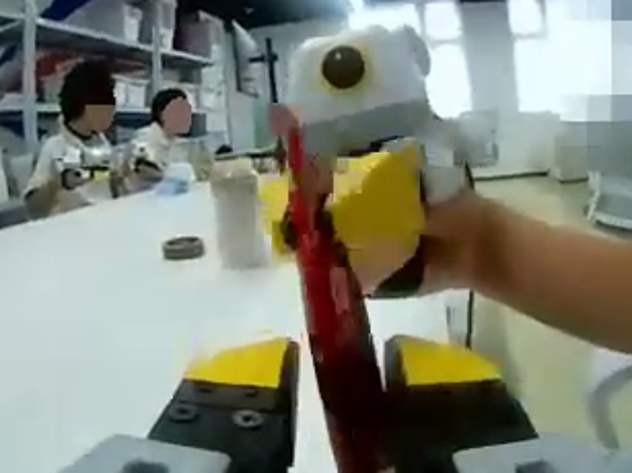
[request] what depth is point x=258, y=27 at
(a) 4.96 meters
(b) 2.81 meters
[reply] (a)
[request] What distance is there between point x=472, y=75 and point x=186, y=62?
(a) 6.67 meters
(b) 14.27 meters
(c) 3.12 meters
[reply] (c)
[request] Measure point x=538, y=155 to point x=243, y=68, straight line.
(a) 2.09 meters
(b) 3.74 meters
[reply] (b)
